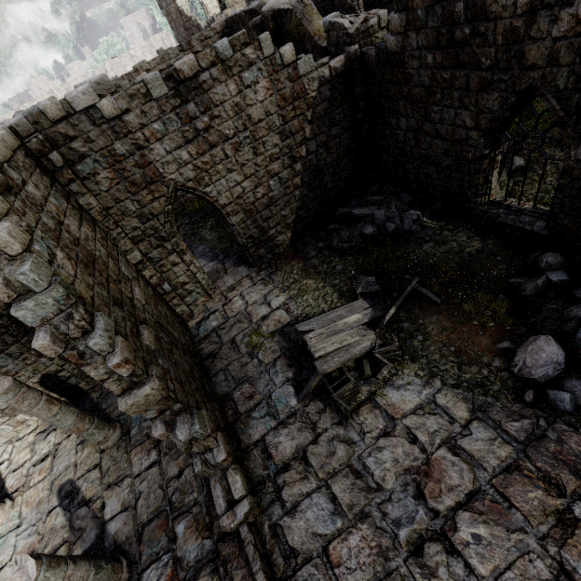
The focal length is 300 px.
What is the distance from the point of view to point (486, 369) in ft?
21.1

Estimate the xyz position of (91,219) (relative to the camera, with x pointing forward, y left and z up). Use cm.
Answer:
(775, 514, 184)

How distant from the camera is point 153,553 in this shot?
638 cm

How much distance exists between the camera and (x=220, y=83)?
799cm

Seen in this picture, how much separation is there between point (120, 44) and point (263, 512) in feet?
319

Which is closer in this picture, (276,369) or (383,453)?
(383,453)

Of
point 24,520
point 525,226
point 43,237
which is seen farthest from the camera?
point 24,520

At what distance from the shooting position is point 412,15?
690 centimetres

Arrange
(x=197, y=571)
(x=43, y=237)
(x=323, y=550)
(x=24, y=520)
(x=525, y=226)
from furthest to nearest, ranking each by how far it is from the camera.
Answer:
(x=24, y=520) > (x=525, y=226) > (x=197, y=571) > (x=323, y=550) > (x=43, y=237)

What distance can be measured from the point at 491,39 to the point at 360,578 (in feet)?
33.4

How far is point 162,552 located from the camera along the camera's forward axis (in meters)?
6.32

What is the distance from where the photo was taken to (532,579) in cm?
434

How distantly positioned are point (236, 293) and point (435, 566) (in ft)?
28.7

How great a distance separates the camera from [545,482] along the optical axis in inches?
195

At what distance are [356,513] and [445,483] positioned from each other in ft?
5.70

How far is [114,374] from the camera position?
5.14 m

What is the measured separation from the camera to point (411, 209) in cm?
965

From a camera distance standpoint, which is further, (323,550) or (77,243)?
(77,243)

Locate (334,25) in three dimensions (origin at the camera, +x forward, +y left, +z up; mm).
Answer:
(8782, -1314, 7832)

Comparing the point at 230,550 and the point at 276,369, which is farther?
the point at 276,369

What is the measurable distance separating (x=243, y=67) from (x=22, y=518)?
13536 mm

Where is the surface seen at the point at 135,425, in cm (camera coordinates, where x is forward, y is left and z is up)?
(880, 455, -396)

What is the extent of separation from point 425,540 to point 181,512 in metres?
5.10
